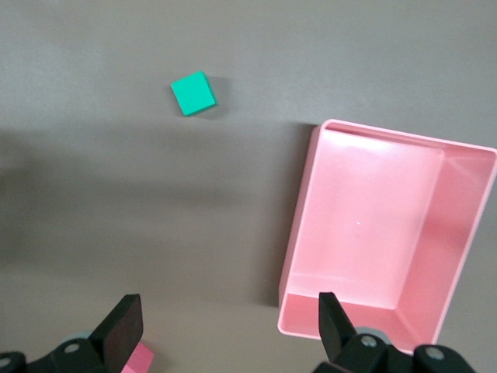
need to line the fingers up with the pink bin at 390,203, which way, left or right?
right
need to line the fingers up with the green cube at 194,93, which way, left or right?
left
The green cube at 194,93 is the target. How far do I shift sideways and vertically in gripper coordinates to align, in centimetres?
left 6.5 centimetres and up 16.1 centimetres
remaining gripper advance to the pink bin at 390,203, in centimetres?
34.4 centimetres
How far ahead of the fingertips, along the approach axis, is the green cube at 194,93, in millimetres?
280 millimetres
